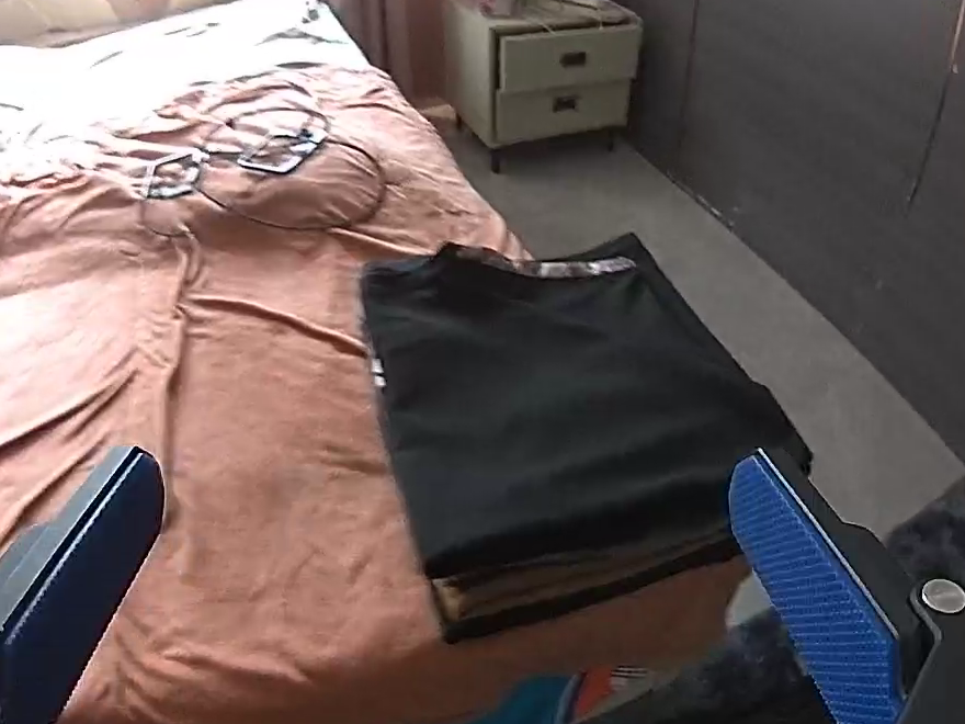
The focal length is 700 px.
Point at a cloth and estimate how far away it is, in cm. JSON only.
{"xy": [548, 375], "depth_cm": 47.2}
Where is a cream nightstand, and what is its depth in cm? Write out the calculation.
Position in the image: (542, 72)
Endpoints: (531, 141), (544, 1)
Apparent span = sqrt((544 - 531)**2 + (141 - 1)**2) = 141 px
True span ~ 33.4 cm
Distance from the camera = focal length * true span / apparent span = 700 * 33.4 / 141 = 165.8 cm
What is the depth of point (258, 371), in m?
0.546
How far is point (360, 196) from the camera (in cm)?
71.9
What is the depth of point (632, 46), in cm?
157.6
